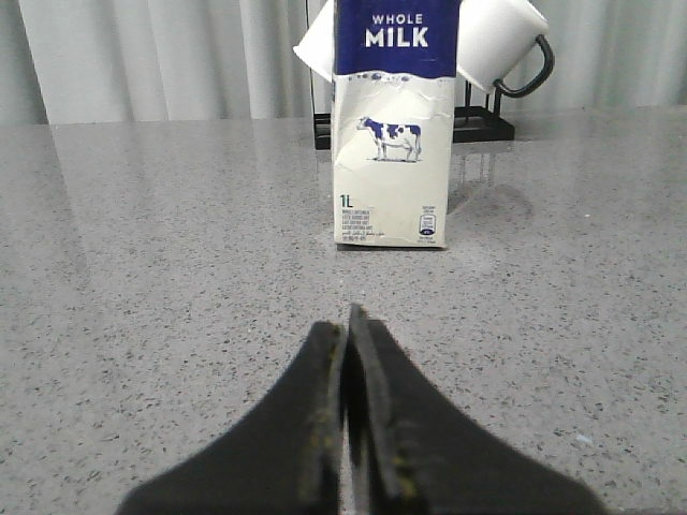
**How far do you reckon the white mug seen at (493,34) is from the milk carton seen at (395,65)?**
About 26.4 cm.

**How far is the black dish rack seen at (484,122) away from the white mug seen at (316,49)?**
About 22.6 cm.

